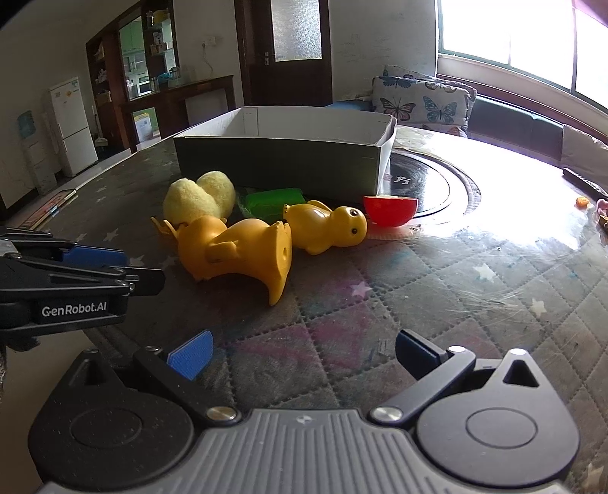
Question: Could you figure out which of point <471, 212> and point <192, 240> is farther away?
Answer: point <471, 212>

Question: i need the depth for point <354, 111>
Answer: about 40.8 centimetres

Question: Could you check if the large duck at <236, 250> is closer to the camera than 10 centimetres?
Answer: no

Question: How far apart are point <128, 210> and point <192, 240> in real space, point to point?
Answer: about 22.0 centimetres

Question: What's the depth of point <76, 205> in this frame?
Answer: about 38.9 centimetres

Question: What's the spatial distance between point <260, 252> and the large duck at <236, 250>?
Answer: about 1.6 centimetres

